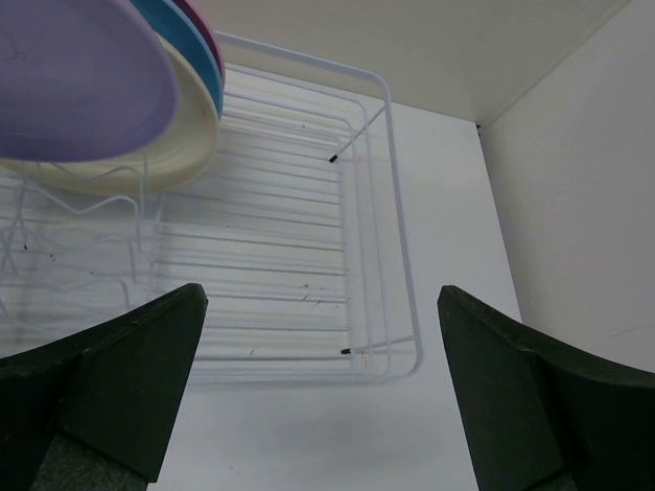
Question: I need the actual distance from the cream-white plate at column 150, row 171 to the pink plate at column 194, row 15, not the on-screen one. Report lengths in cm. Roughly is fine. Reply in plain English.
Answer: Straight-line distance, the cream-white plate at column 150, row 171 to the pink plate at column 194, row 15: 14 centimeters.

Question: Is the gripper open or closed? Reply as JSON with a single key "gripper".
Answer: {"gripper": "open"}

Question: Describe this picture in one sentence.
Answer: A white wire rack holding several colored plates stands on a white surface, with two dark gripper fingers reaching in from the bottom of the view.

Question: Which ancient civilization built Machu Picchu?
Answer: The Inca

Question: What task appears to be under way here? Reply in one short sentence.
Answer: It looks like plates are being put into or taken out of a dish rack.

